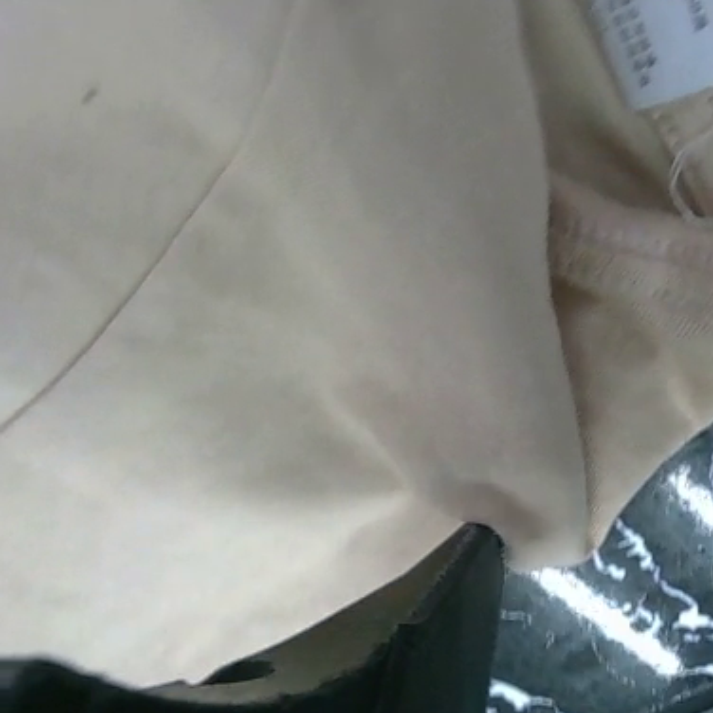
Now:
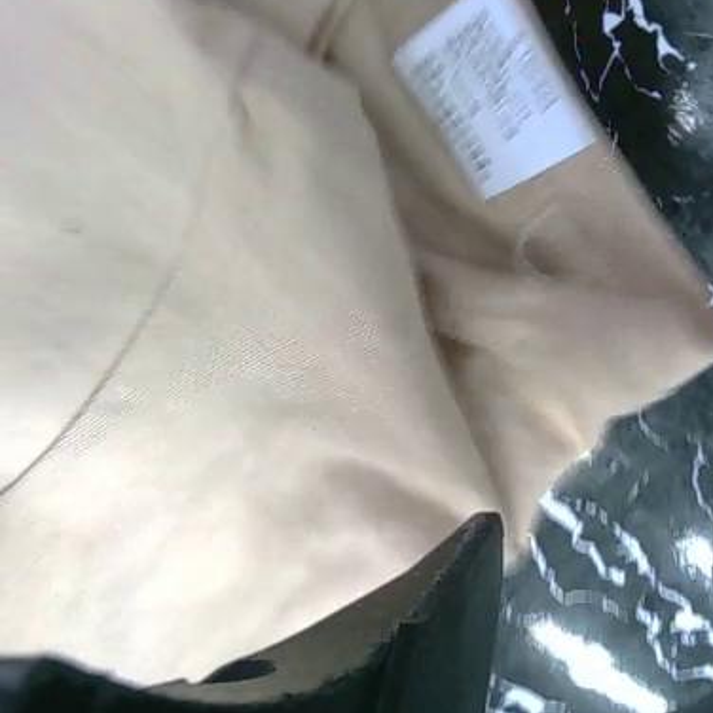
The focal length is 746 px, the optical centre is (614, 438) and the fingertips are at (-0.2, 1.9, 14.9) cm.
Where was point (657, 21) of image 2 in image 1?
out of view
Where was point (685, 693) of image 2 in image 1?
[683, 688]
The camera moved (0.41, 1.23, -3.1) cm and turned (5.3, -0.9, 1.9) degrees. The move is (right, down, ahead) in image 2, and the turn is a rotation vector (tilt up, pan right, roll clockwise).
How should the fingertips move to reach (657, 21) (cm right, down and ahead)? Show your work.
Match in image 1: out of view, so can't triangulate
Estimated depth: about 14.3 cm
Right of the camera = (x - centre x) * depth / focal length = (657 - 614) * 14.3 / 746 = 0.8 cm
Down from the camera = (y - centre y) * depth / focal length = (21 - 438) * 14.3 / 746 = -8.0 cm
Offset = (right, down, depth) - fingertips = (0.8, -8.0, 14.3) - (-0.2, 1.9, 14.9) = (1.0, -9.9, -0.6) cm
Between the fingers? no
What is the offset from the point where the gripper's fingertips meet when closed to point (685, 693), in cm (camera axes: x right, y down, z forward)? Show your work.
Match in image 1: (683, 688)
Lens distortion: small
Without the rotation = (683, 688) rotated by (-5.3, 0.9, -1.9) degrees = (707, 765)
Disparity in y = 765 - 693 = 72 px
Pixels from centre = 765 - 438 = 327 px
Depth = (focal length * move down - pixels from centre * move ahead) / disparity = (746 * 1.23 - 327 * (-3.1)) / 72 = (917.58 - (-1013.7)) / 72 = 1931.28 / 72 = 26.8 cm
Right of the camera = (x - centre x) * depth / focal length = (685 - 614) * 26.8 / 746 = 2.6 cm
Down from the camera = (y - centre y) * depth / focal length = (693 - 438) * 26.8 / 746 = 9.2 cm
Offset = (right, down, depth) - fingertips = (2.6, 9.2, 26.8) - (-0.2, 1.9, 14.9) = (2.8, 7.3, 11.9) cm
Between the fingers? no
